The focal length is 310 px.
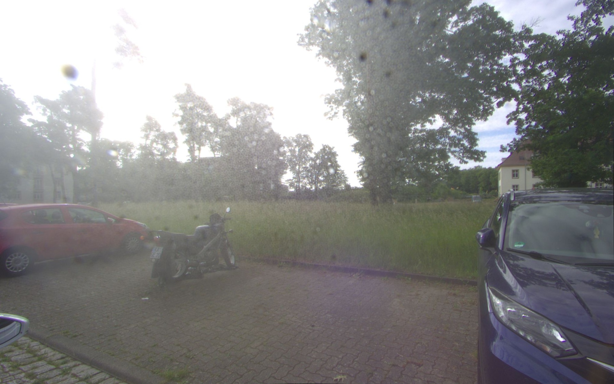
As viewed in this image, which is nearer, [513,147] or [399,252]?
[399,252]

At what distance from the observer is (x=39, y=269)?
7.11m

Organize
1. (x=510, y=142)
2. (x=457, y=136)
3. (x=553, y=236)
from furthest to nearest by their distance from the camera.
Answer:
1. (x=510, y=142)
2. (x=457, y=136)
3. (x=553, y=236)

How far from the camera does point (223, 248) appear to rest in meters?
6.66

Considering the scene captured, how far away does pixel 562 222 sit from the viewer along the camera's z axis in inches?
172

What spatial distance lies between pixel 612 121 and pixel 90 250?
2140 centimetres

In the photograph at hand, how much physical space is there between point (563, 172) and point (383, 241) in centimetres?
4025

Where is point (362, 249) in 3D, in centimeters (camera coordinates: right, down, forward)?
(119, 106, 676)

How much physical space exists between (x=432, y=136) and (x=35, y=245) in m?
26.9

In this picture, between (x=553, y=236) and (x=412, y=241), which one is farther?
(x=412, y=241)

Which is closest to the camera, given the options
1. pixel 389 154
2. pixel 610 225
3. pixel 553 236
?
pixel 610 225

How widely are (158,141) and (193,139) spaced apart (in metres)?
29.5

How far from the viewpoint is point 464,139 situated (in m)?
25.3

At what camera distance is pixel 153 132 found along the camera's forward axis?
75.8m

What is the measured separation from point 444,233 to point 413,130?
78.7 ft

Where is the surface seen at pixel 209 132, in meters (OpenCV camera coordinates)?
(-20.41, -13.16, 65.50)

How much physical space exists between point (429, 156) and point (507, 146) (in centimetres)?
2602

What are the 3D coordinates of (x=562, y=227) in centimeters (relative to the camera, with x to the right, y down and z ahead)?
(324, 36, 398)

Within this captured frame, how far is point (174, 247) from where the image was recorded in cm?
548

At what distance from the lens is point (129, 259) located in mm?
8035

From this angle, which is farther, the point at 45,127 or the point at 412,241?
the point at 45,127

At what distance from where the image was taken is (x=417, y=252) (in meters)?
6.45

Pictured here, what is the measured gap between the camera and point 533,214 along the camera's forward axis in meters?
3.27
